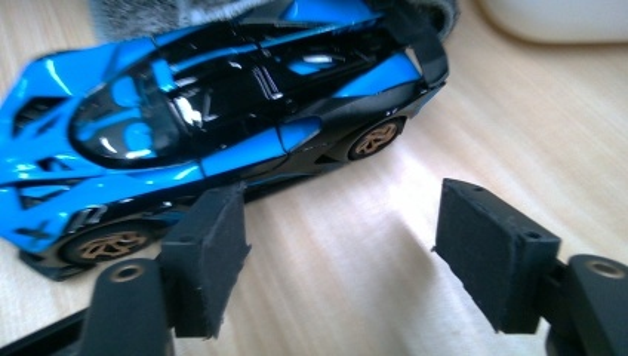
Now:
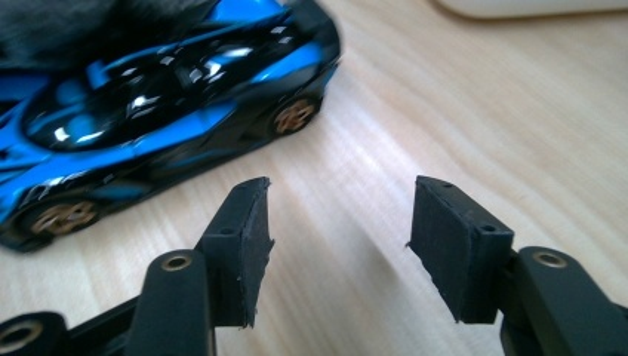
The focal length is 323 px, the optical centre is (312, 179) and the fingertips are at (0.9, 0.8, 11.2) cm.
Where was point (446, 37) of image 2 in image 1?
[500, 63]
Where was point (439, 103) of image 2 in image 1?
[493, 143]
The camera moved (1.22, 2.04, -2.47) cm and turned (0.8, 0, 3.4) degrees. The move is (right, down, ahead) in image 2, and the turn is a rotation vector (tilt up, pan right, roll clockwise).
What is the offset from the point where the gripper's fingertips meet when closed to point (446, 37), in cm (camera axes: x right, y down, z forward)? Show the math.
Same point in image 1: (500, 63)
Lens distortion: small
With the camera's turn undone = (500, 63) rotated by (-0.8, 0, -3.4) degrees = (492, 57)
Parallax in x = 492 - 446 = 46 px
Pixels from centre = 492 - 312 = 180 px
Depth = (focal length * move right - pixels from centre * move ahead) / parallax = (323 * 1.22 - 180 * (-2.47)) / 46 = (394.06 - (-444.6)) / 46 = 838.66 / 46 = 18.2 cm
Right of the camera = (x - centre x) * depth / focal length = (446 - 312) * 18.2 / 323 = 7.6 cm
Down from the camera = (y - centre y) * depth / focal length = (37 - 179) * 18.2 / 323 = -8.0 cm
From the fingertips = (right, down, depth) - fingertips = (7.6, -8.0, 18.2) - (0.9, 0.8, 11.2) = (6.7, -8.8, 7.0) cm
If I closed now, would that point be between the fingertips? no
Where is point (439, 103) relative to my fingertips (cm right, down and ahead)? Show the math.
Same point in image 1: (493, 143)
Lens distortion: small
With the camera's turn undone = (493, 143) rotated by (-0.8, 0, -3.4) degrees = (490, 137)
Parallax in x = 490 - 439 = 51 px
Pixels from centre = 490 - 312 = 178 px
Depth = (focal length * move right - pixels from centre * move ahead) / parallax = (323 * 1.22 - 178 * (-2.47)) / 51 = (394.06 - (-439.66)) / 51 = 833.72 / 51 = 16.3 cm
Right of the camera = (x - centre x) * depth / focal length = (439 - 312) * 16.3 / 323 = 6.4 cm
Down from the camera = (y - centre y) * depth / focal length = (103 - 179) * 16.3 / 323 = -3.8 cm
From the fingertips = (right, down, depth) - fingertips = (6.4, -3.8, 16.3) - (0.9, 0.8, 11.2) = (5.5, -4.6, 5.1) cm
If I closed now, would that point be between the fingertips? no
